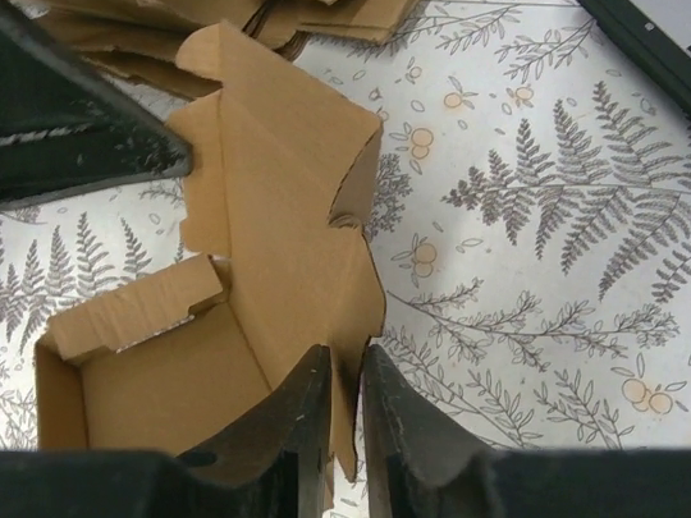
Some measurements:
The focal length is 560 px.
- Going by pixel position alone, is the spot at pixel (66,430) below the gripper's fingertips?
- Yes.
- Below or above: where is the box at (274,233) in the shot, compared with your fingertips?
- The box at (274,233) appears above the fingertips in the shot.
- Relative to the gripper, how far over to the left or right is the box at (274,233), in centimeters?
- Around 2.5 centimeters to the left.
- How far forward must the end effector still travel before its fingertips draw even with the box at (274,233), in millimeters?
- The box at (274,233) is 56 millimeters ahead.
